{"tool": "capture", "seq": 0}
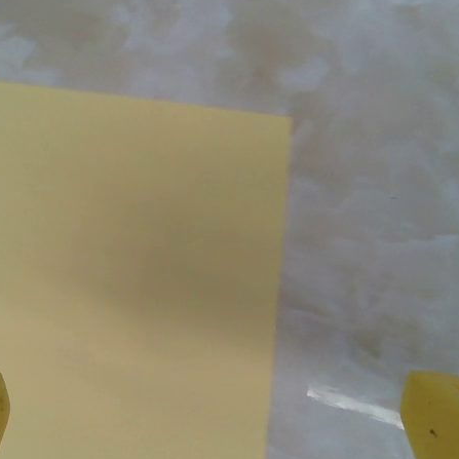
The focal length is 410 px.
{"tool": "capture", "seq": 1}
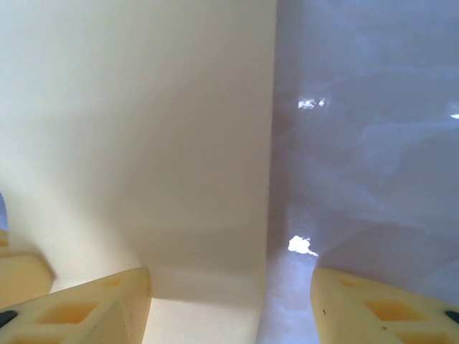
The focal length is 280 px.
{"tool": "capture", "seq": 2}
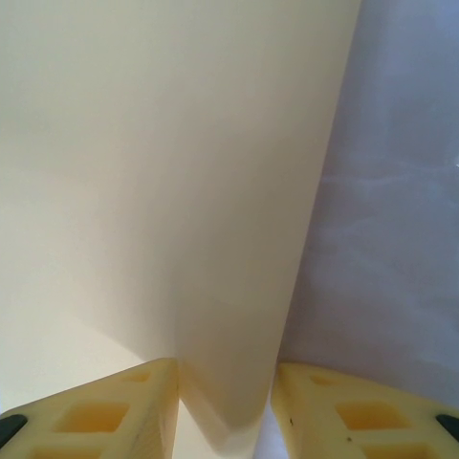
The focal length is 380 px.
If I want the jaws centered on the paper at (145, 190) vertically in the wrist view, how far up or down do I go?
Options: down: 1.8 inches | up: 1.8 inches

up: 1.8 inches

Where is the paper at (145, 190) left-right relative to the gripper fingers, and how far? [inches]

left: 0.7 inches

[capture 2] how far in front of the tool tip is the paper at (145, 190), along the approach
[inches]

0.3 inches

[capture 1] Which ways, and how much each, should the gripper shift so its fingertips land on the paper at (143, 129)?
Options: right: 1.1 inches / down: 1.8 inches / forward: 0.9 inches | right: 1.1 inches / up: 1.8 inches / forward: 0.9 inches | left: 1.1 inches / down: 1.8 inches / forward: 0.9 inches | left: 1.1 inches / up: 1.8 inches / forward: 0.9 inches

left: 1.1 inches / up: 1.8 inches / forward: 0.9 inches

